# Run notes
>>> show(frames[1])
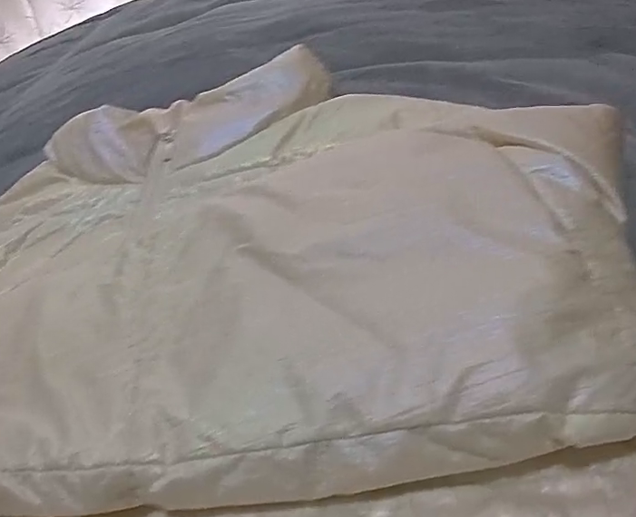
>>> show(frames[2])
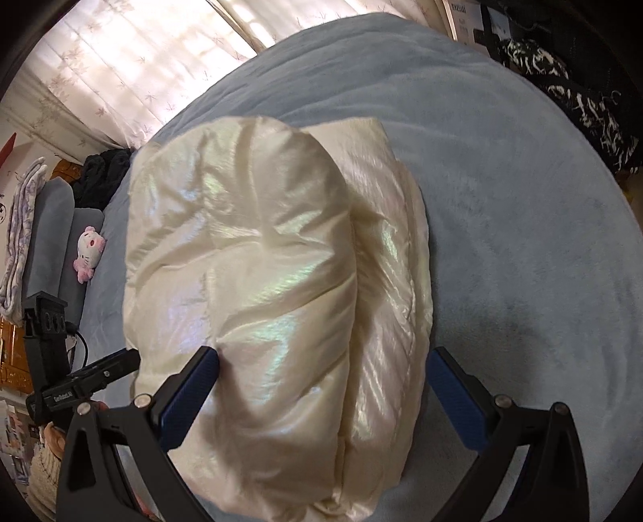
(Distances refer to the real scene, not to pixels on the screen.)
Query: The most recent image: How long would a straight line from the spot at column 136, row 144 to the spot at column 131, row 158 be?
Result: Approximately 12.6 cm.
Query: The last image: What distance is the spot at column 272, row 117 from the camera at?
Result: Approximately 39.8 cm.
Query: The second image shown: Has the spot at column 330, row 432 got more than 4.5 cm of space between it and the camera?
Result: Yes.
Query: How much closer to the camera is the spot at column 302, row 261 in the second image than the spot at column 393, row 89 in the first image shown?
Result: 35.6 cm.
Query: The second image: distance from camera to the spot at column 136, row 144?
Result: Approximately 106.0 cm.
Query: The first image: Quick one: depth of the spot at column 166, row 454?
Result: Approximately 19.2 cm.
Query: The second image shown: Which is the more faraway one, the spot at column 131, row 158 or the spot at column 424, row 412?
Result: The spot at column 131, row 158.
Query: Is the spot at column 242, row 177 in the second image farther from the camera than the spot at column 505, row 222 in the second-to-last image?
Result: No.
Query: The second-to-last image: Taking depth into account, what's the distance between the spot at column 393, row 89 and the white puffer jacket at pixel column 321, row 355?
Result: Approximately 32.0 cm.
